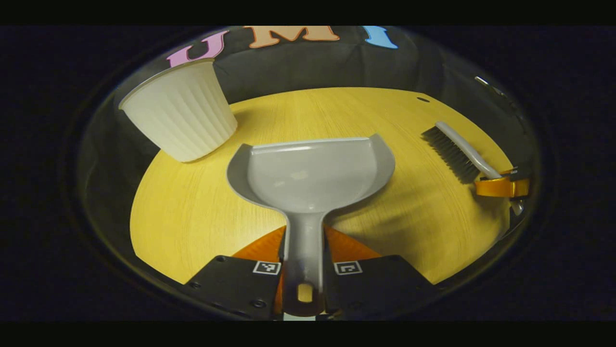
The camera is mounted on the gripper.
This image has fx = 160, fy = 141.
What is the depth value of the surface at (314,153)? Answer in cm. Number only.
19.8
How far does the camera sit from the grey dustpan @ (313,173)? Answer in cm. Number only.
18.5
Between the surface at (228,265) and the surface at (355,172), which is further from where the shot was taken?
surface at (355,172)
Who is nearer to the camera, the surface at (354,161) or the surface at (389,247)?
surface at (389,247)
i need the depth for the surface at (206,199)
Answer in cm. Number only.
18.7
